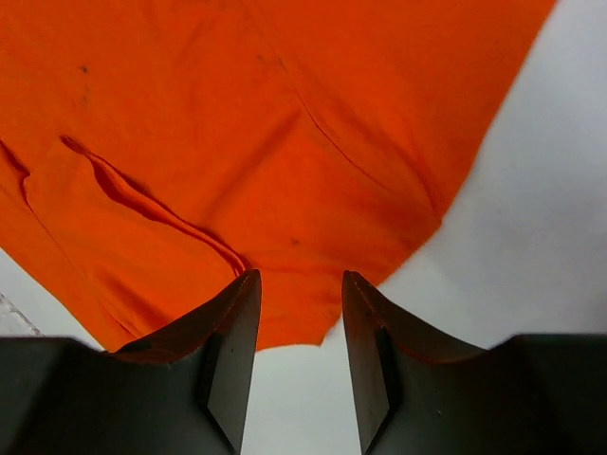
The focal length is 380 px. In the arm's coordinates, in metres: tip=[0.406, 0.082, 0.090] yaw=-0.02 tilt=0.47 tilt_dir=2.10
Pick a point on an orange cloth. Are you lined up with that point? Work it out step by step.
Orange cloth: pixel (193, 142)
Going straight down, the gripper lands at: (337, 202)
Gap right in the image ≈ -0.090 m
Gap up in the image ≈ 0.030 m
Image right, in the arm's axes = (cos(yaw), sin(yaw)) = (cos(-0.02), sin(-0.02)) = (1.000, -0.020)
Image up, in the arm's axes = (-sin(yaw), cos(yaw)) = (0.020, 1.000)
Move = gap right × image right + gap up × image up = -0.090 × (1.000, -0.020) + 0.030 × (0.020, 1.000) = (-0.089, 0.032) m
Target = tip + move = (0.406, 0.082) + (-0.089, 0.032) = (0.317, 0.114) m
Length of the move = √((-0.089)² + 0.032²) = 0.095 m
Lined up (within 0.02 m)? 0.095 ≥ 0.02, so no
